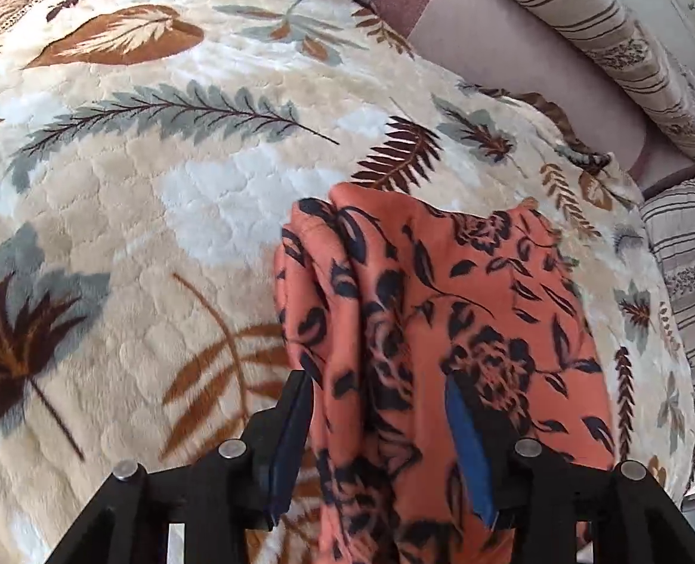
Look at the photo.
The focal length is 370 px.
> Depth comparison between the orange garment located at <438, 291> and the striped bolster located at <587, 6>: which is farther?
The striped bolster.
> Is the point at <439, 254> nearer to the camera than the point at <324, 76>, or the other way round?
The point at <439, 254>.
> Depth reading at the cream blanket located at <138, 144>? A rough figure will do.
197 millimetres.
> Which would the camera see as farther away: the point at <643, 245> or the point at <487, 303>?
The point at <643, 245>.
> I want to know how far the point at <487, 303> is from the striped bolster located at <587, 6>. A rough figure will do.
518 millimetres.
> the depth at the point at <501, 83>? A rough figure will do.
524 millimetres.
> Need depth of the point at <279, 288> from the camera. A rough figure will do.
201 millimetres.
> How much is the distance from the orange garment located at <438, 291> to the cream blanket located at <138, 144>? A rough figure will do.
209 millimetres.
